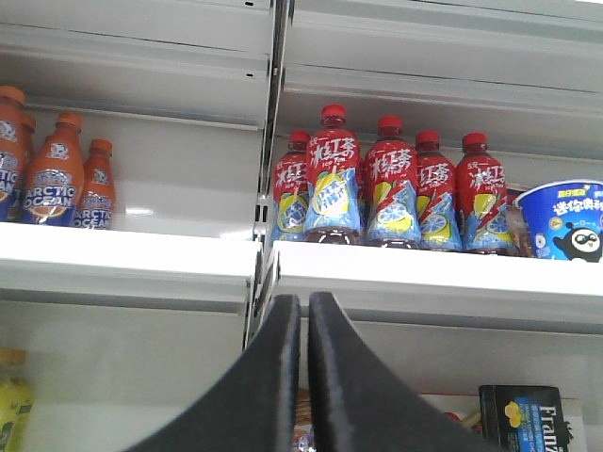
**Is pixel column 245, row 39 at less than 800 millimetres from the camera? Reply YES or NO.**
YES

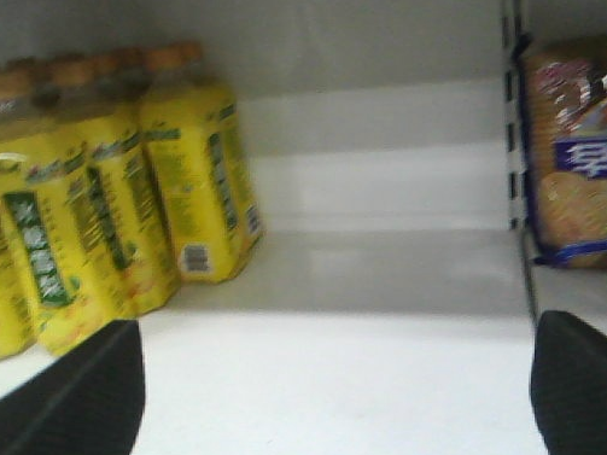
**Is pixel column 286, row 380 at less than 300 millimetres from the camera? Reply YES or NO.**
NO

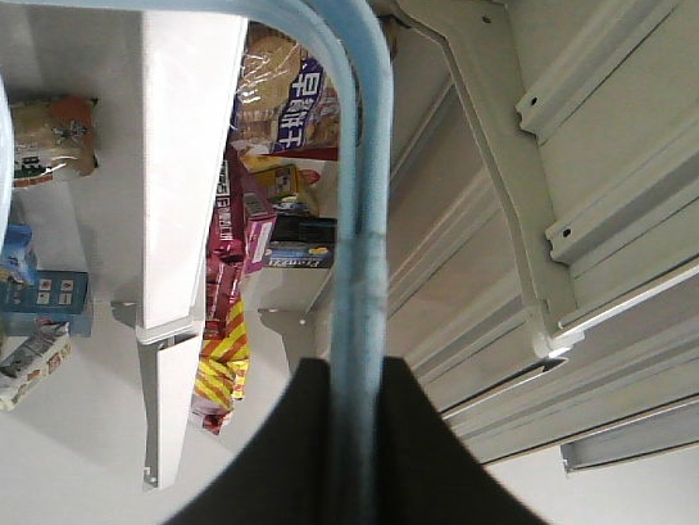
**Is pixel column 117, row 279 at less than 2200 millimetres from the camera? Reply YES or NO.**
YES

